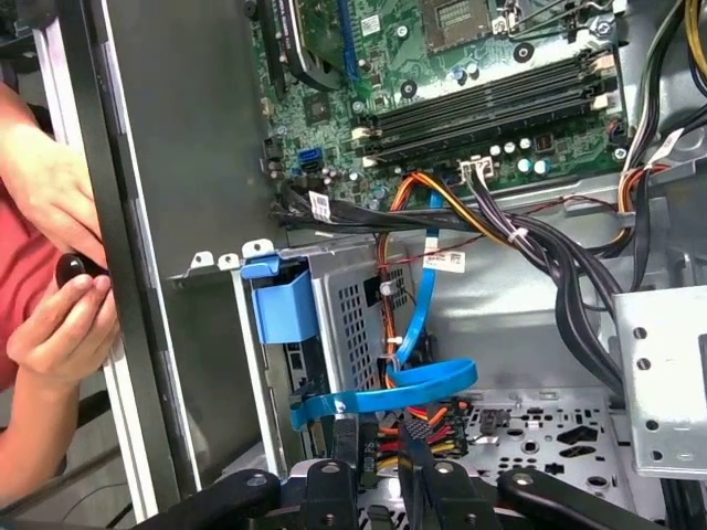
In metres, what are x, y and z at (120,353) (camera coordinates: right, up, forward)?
(-0.259, -0.095, 0.492)

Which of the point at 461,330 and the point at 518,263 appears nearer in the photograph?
the point at 518,263

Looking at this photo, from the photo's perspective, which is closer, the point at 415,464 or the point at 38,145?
the point at 415,464

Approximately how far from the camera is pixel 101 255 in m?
0.427

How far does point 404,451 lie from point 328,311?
86 mm

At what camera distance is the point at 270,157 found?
0.345 metres

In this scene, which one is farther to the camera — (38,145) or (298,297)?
(38,145)

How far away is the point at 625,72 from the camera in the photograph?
25.5cm

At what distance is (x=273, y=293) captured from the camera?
0.199 metres

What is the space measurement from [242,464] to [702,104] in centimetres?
32.8

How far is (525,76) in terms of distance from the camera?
0.877 feet

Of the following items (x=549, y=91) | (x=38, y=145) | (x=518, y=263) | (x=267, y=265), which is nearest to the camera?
(x=267, y=265)

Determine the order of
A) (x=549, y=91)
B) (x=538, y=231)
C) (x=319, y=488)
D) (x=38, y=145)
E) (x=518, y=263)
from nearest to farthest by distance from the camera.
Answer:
1. (x=319, y=488)
2. (x=538, y=231)
3. (x=549, y=91)
4. (x=518, y=263)
5. (x=38, y=145)

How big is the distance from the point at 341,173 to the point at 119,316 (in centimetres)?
18.2

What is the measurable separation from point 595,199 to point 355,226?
5.77 inches

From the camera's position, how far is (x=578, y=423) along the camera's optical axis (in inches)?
10.56

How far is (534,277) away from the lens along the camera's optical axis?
0.300 meters

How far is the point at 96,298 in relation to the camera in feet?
1.396

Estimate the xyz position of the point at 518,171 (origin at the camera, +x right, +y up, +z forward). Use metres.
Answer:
(0.107, 0.062, 0.277)

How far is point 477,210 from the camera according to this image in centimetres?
25.1

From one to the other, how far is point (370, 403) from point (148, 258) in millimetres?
133

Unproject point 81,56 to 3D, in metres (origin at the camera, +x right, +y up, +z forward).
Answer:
(-0.130, 0.103, 0.209)

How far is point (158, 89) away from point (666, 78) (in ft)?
0.942
